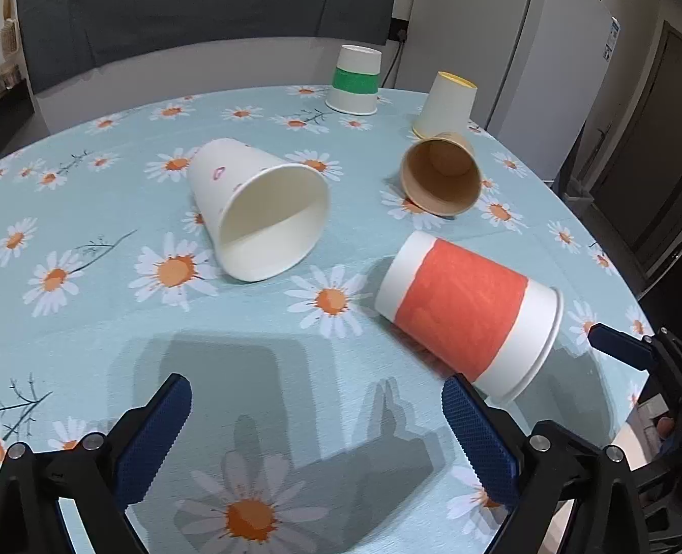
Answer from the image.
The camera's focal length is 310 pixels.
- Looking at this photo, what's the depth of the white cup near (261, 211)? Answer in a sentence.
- The camera is separated from the white cup near (261, 211) by 210 millimeters.
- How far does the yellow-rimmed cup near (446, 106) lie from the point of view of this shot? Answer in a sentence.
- The depth at the yellow-rimmed cup near (446, 106) is 330 millimeters.
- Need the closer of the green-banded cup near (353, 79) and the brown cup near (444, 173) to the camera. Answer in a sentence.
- Weighing the green-banded cup near (353, 79) against the brown cup near (444, 173) for camera distance, the nearer is the brown cup.
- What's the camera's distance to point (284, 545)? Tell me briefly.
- The z-distance from the camera to point (284, 545) is 102 millimeters.
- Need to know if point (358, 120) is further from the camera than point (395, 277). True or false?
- true
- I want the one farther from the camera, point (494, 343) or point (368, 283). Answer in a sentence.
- In this photo, of point (494, 343) and point (368, 283), the more distant one is point (368, 283).
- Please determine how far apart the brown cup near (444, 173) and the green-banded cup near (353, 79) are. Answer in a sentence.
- The estimated distance from the green-banded cup near (353, 79) to the brown cup near (444, 173) is 184 millimeters.
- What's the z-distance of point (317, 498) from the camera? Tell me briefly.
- The camera is separated from point (317, 498) by 120 millimeters.
